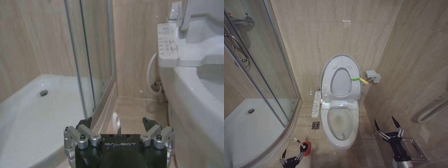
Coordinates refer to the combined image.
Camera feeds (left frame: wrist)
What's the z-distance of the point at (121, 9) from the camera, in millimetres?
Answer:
about 782 millimetres
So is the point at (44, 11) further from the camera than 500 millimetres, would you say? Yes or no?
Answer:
yes
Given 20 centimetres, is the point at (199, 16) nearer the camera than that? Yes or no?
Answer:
no
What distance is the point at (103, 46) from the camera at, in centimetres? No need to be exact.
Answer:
about 77 centimetres
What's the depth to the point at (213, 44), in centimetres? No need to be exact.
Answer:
about 46 centimetres
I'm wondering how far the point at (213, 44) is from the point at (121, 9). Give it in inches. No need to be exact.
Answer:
about 22 inches
